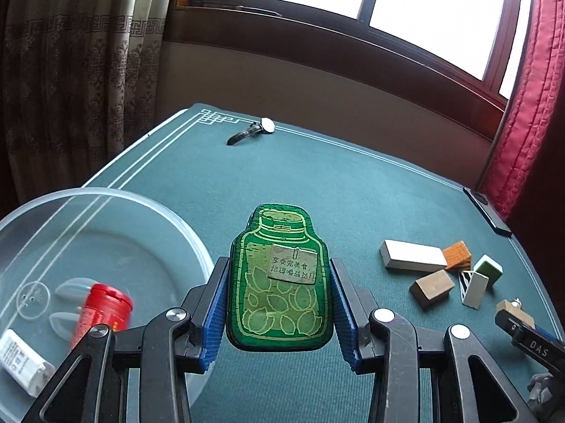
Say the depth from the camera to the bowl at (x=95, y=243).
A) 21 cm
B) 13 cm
A)

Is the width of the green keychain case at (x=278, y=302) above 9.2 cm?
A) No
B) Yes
A)

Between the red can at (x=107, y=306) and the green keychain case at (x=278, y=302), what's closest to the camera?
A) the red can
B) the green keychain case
B)

